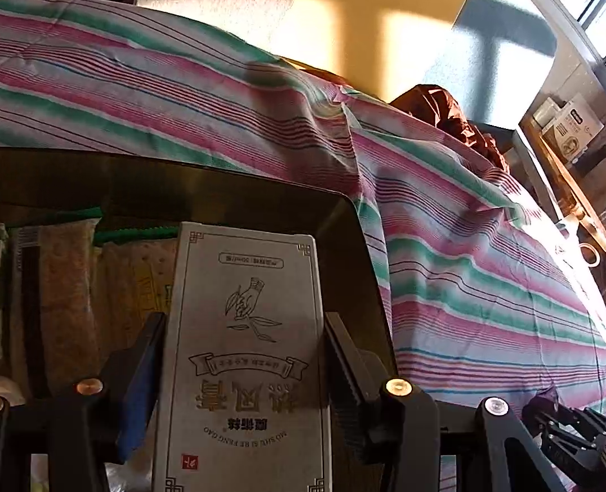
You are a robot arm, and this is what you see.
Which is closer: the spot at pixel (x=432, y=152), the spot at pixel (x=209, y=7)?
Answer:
the spot at pixel (x=432, y=152)
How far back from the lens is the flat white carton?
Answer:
9.8cm
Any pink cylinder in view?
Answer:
no
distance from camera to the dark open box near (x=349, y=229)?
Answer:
21.0cm
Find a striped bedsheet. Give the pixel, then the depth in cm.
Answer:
(x=132, y=83), 25.2cm
